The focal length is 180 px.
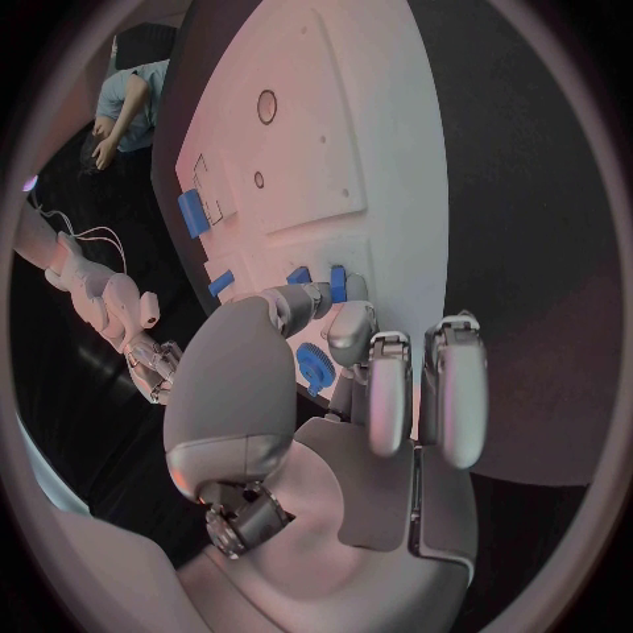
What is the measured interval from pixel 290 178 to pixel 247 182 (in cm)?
5.8

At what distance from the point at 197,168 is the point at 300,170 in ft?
0.506

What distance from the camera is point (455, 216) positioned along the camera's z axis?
0.079 meters

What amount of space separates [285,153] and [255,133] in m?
0.039

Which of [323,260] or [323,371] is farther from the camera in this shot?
[323,371]

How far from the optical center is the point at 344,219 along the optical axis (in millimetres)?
121

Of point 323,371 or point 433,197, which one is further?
point 323,371

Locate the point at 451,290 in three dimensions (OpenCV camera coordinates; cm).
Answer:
(8.9, -1.4, 10.1)

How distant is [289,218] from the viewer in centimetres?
14.0

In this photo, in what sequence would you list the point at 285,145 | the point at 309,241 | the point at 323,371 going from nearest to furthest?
the point at 285,145 < the point at 309,241 < the point at 323,371

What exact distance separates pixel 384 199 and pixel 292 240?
8.8 cm

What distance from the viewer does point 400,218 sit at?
99 millimetres

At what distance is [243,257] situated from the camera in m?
0.220

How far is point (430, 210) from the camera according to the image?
8.6 centimetres

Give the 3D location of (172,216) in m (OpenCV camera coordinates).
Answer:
(-0.374, -0.203, 0.336)

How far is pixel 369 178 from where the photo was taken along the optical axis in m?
0.097

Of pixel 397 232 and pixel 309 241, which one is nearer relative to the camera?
pixel 397 232

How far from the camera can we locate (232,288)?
27.4 centimetres

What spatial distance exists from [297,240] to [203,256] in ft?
0.939

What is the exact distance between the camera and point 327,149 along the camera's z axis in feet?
0.318

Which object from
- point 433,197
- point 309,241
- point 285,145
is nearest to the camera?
point 433,197

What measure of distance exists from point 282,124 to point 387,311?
0.142m

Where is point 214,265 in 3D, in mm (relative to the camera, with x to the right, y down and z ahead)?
(-183, -71, 277)
